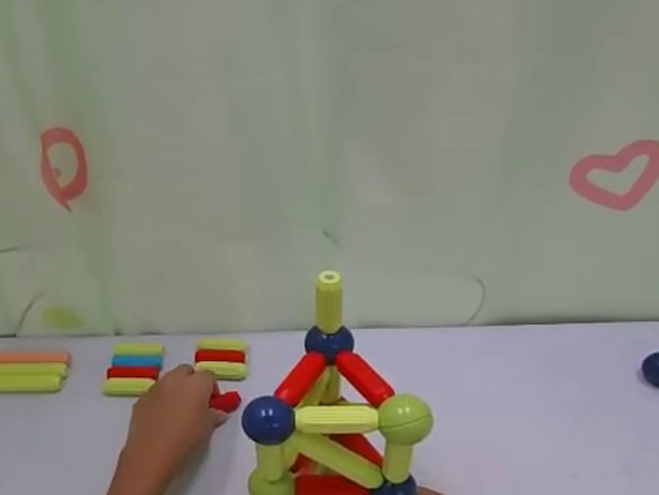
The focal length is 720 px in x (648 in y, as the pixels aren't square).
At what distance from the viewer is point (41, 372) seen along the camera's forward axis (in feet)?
2.298

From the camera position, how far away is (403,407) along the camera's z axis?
45.4cm

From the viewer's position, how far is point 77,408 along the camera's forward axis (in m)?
0.668

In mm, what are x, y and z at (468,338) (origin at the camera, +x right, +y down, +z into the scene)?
(145, 108, 785)

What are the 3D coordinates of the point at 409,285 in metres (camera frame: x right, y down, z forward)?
(0.079, 0.043, 0.749)

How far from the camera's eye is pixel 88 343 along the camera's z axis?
2.449 ft

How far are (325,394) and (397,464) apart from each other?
75mm

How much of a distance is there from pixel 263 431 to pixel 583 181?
428 millimetres

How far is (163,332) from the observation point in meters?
0.772

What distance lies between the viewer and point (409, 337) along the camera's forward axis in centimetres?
78.1

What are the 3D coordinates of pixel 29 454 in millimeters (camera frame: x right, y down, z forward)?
(-273, 210, 614)

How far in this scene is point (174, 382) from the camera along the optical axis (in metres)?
0.619

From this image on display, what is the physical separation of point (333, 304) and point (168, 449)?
0.658ft

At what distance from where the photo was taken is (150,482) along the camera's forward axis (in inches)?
20.36

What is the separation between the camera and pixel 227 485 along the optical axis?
0.594 m
